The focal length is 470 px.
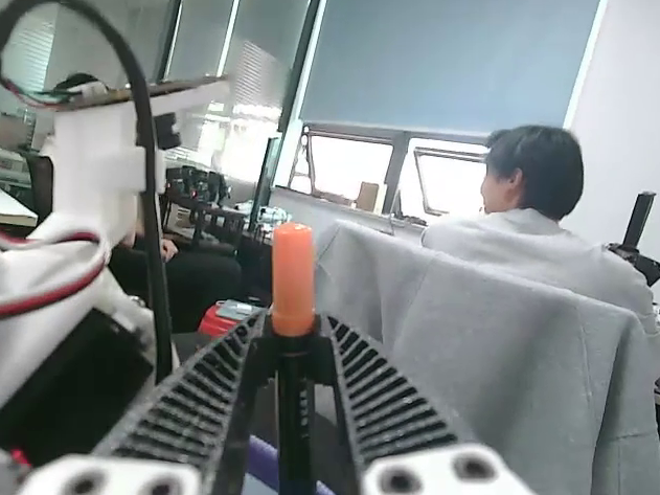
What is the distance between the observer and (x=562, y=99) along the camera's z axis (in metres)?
2.07

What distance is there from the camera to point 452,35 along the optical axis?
238.5 cm

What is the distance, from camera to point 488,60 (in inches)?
89.23

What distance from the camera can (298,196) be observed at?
275.1cm

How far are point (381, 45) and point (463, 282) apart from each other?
2361 mm

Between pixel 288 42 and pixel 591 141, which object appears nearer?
pixel 591 141

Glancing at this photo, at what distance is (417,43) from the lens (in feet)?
8.18

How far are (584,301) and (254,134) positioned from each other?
2.75 metres

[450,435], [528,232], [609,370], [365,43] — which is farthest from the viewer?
[365,43]

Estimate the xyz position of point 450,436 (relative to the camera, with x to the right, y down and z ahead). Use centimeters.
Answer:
(2.2, 3.4, 8.6)

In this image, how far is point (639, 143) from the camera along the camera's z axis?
188.1cm

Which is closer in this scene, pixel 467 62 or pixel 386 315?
pixel 386 315

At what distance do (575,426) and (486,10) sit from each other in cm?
227.1

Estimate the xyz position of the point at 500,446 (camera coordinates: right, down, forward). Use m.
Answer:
(0.193, 0.225, 0.548)

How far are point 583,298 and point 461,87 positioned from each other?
79.78 inches

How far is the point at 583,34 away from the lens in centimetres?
203.7

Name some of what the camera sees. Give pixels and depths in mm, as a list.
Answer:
- pen (292, 277): 127 mm

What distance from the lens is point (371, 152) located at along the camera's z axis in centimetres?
249.6
